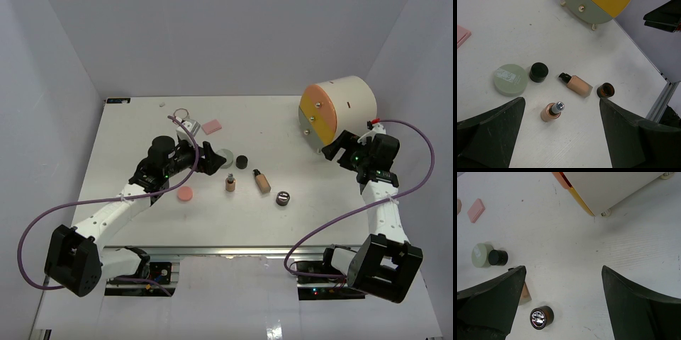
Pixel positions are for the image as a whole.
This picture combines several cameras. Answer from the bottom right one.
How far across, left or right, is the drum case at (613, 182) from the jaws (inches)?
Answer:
2.1in to the right
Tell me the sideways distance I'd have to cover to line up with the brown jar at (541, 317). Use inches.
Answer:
2.2in to the left
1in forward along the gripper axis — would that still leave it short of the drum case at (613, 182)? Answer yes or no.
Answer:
Yes
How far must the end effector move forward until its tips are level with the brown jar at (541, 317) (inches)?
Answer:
Approximately 0.3in
